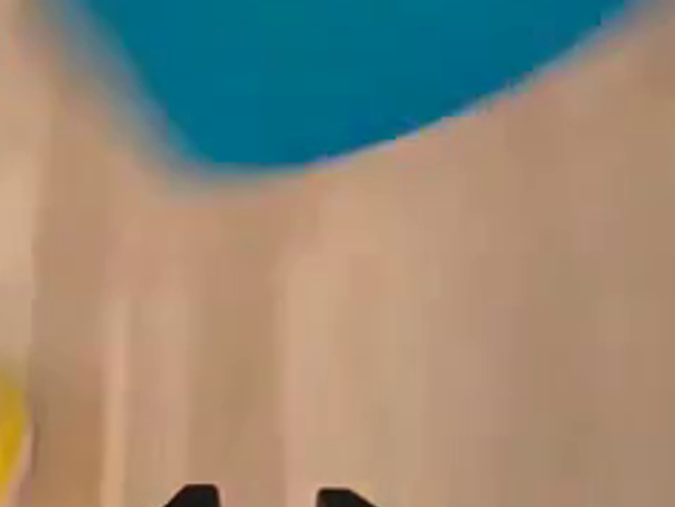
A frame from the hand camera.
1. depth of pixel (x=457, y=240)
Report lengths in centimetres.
about 46.9 centimetres
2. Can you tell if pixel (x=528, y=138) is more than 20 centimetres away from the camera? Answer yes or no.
yes
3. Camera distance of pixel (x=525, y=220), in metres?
about 0.467 metres
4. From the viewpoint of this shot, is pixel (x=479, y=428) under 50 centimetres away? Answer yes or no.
yes
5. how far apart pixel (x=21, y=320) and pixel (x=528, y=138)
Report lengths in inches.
about 11.1 inches
